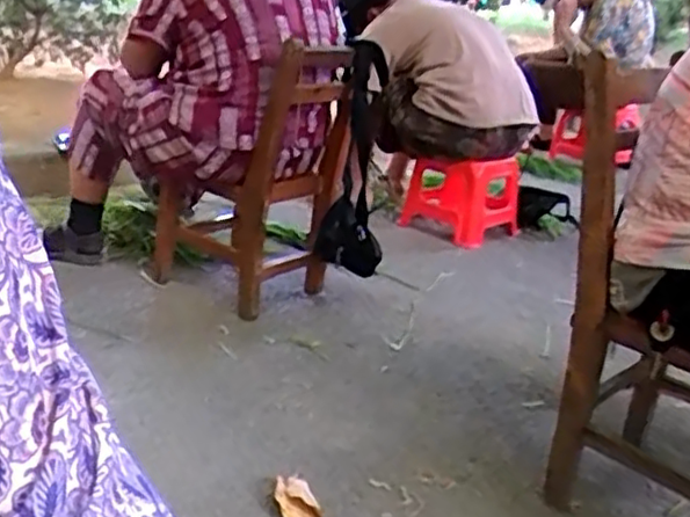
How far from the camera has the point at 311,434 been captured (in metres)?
1.311

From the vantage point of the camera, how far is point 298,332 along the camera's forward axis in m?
1.717

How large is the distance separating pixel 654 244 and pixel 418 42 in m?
2.074

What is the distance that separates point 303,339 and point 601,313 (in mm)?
773

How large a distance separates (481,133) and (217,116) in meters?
1.283

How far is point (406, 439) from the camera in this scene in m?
1.339

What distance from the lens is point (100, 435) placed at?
27.0 cm

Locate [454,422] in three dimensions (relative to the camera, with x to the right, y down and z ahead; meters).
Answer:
(0.200, 0.302, 1.436)

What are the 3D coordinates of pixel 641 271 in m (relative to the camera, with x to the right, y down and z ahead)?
(0.353, 0.016, 0.942)

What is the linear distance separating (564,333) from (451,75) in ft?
3.870

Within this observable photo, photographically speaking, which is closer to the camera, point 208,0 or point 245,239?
point 208,0

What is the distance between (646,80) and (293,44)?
72.8cm

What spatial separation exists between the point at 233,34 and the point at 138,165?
0.362 m

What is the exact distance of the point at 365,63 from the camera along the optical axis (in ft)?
5.923

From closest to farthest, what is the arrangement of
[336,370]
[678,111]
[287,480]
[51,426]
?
1. [51,426]
2. [678,111]
3. [287,480]
4. [336,370]

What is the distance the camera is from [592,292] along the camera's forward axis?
3.559 ft

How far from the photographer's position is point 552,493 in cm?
116.6

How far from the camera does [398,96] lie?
8.789 ft

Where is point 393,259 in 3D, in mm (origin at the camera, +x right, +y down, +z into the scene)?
(156, 2, 2505)

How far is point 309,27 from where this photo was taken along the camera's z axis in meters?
1.722

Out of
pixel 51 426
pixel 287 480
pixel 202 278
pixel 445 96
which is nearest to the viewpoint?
pixel 51 426

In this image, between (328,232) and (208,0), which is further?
(328,232)

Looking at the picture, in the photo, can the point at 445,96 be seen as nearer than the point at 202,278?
No
